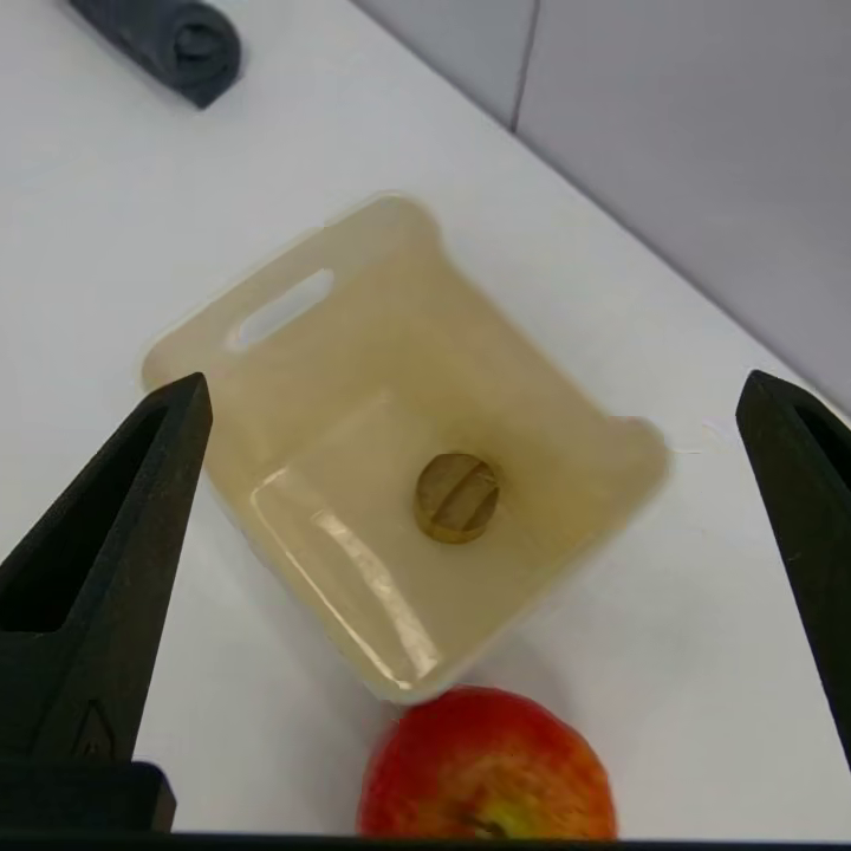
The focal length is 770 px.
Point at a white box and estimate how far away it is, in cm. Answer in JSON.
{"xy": [400, 403], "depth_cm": 33.8}
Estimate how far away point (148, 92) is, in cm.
40.3
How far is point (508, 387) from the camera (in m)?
0.340
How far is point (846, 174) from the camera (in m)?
0.271
